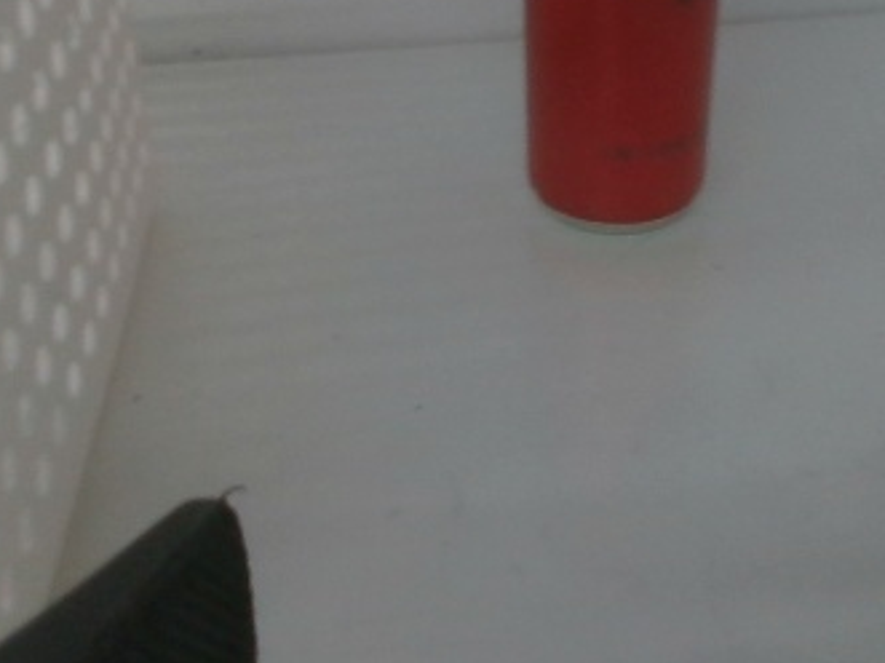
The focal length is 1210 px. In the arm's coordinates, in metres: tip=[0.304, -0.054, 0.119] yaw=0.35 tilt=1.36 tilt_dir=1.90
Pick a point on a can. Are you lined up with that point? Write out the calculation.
Can: at (626, 6)
Spot straight below the gripper: below the image
Gap right in the image ≈ 0.016 m
Gap up in the image ≈ 0.219 m
Image right, in the arm's axes = (cos(yaw), sin(yaw)) = (cos(0.35), sin(0.35)) = (0.939, 0.343)
Image up, in the arm's axes = (-sin(yaw), cos(yaw)) = (-0.343, 0.939)
Move = gap right × image right + gap up × image up = 0.016 × (0.939, 0.343) + 0.219 × (-0.343, 0.939) = (-0.060, 0.211) m
Goal = tip + move = (0.304, -0.054) + (-0.060, 0.211) = (0.244, 0.157) m
Distance to move = √((-0.060)² + 0.211²) = 0.219 m
Lined up (within 0.02 m)? 0.219 ≥ 0.02, so no
